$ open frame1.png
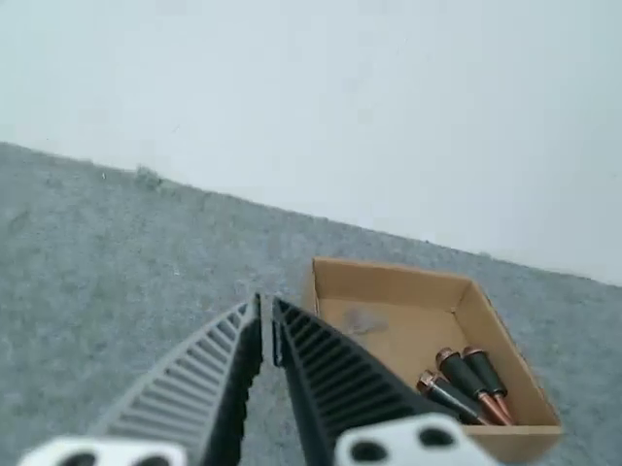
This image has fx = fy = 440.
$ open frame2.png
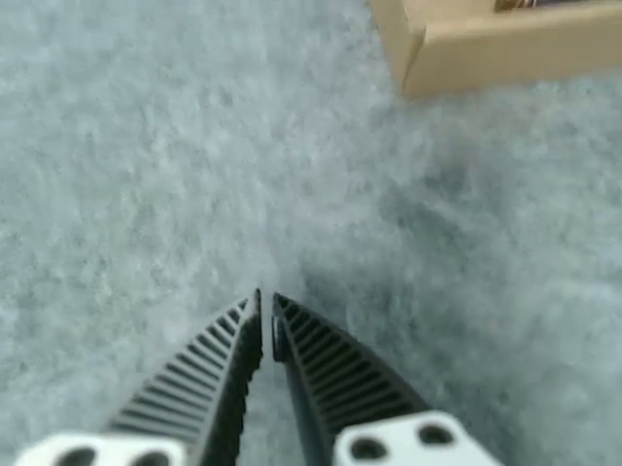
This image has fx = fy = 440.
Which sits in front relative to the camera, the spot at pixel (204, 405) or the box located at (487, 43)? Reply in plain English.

Between the spot at pixel (204, 405) and the box located at (487, 43), the one closer to the camera is the spot at pixel (204, 405).

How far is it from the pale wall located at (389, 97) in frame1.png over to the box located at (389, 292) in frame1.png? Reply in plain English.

A string stretched from the pale wall located at (389, 97) in frame1.png to the box located at (389, 292) in frame1.png would measure 20.1 centimeters.

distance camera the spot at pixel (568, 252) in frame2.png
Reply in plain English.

The distance between the lens and the spot at pixel (568, 252) in frame2.png is 15.8 centimeters.

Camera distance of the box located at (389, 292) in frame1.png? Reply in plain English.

The box located at (389, 292) in frame1.png appears at a camera distance of 42.9 centimeters.

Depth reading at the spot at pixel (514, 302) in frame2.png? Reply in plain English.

The estimated depth of the spot at pixel (514, 302) in frame2.png from the camera is 15.4 centimeters.

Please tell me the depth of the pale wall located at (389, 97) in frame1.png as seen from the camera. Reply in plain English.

Relative to the camera, the pale wall located at (389, 97) in frame1.png sits at a depth of 45.4 centimeters.

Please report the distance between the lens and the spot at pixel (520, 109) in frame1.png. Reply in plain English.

Along the camera's viewing axis, the spot at pixel (520, 109) in frame1.png is 44.8 centimeters out.

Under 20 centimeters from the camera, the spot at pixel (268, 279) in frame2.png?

Yes.

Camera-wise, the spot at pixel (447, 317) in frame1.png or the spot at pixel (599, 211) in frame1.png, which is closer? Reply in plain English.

The spot at pixel (447, 317) in frame1.png and the spot at pixel (599, 211) in frame1.png differ in depth, and the closer of them is the spot at pixel (447, 317) in frame1.png.

